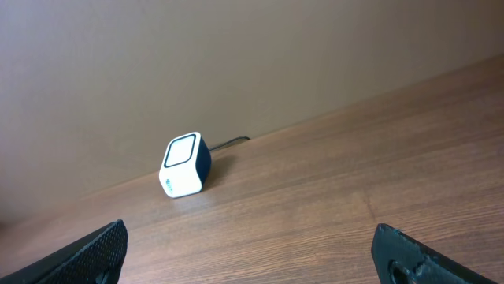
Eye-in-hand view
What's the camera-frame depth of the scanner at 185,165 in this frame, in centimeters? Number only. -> 51.0
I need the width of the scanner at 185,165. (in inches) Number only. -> 4.3
